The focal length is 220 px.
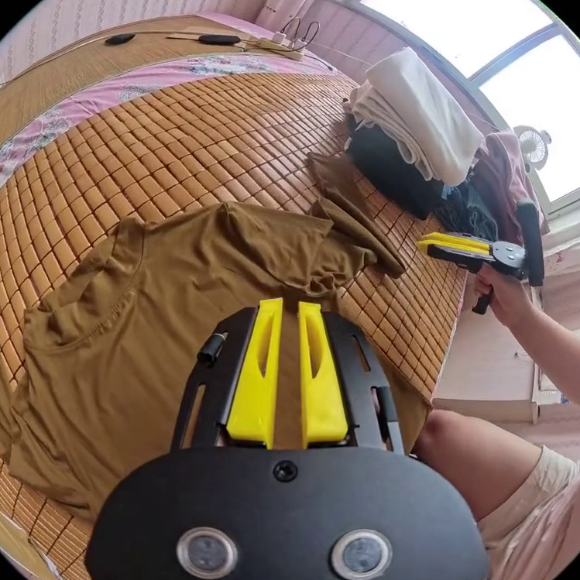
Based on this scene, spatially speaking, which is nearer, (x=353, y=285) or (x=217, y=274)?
(x=217, y=274)

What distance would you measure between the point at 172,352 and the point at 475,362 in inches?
81.68

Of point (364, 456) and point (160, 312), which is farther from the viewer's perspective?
point (160, 312)

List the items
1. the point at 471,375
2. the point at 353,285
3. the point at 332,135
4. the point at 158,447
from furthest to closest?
the point at 471,375 → the point at 332,135 → the point at 353,285 → the point at 158,447

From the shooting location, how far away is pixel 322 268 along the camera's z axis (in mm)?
400

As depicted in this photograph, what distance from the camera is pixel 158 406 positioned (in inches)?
9.60

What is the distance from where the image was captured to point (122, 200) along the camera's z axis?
0.961 ft

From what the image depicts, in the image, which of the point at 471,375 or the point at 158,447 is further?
the point at 471,375

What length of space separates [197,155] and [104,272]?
0.925 feet

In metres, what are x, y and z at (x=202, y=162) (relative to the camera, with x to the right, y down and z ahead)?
(-0.174, -0.254, 0.373)

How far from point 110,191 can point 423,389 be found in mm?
788

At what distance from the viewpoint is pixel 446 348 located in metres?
0.523

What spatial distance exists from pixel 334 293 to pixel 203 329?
9.15 inches

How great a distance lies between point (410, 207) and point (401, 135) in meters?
0.224

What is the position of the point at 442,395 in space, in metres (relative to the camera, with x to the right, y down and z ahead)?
(1.200, 0.817, 1.337)

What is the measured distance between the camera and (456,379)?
4.473 feet

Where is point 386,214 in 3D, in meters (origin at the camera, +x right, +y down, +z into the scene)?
(0.268, -0.211, 0.554)

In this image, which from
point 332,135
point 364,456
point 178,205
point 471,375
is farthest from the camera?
point 471,375

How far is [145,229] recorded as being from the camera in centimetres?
28.7

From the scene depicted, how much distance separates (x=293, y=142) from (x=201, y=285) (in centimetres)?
43.5

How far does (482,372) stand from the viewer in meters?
1.237

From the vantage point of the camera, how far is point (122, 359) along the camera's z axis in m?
0.242

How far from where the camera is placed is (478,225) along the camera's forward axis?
594 mm
